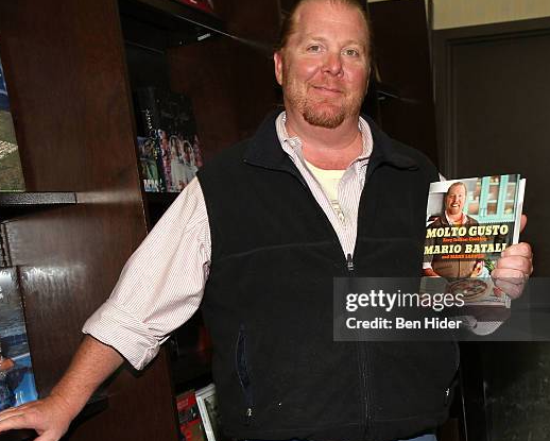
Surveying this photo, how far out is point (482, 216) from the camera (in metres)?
1.49

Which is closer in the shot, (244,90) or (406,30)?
(244,90)

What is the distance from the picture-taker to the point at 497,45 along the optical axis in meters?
3.73

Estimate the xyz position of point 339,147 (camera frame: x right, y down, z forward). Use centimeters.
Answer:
(15, -17, 171)

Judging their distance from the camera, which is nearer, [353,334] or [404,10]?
[353,334]

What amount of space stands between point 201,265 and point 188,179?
1.73 feet

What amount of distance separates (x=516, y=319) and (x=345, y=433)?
3.05 ft

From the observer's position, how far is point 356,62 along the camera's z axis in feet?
5.54

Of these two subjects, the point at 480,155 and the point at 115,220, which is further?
the point at 480,155

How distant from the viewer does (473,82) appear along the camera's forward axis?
378cm

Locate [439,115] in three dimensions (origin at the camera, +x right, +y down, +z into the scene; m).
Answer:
(0.83, -0.53, 3.77)

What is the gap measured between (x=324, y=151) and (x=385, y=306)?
39cm

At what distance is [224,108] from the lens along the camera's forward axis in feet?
7.35

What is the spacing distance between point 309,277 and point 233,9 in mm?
1022

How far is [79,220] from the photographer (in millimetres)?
1631

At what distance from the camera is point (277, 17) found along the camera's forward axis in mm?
2124

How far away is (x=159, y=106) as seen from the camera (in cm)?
196

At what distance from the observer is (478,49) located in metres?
3.76

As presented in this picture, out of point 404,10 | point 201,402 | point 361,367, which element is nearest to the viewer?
point 361,367

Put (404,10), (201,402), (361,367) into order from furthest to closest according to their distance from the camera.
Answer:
(404,10) > (201,402) > (361,367)

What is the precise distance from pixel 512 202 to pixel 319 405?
0.55 m

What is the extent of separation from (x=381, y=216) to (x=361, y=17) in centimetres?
48

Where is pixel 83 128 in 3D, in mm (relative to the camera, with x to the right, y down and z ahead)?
(-415, -200, 1610)
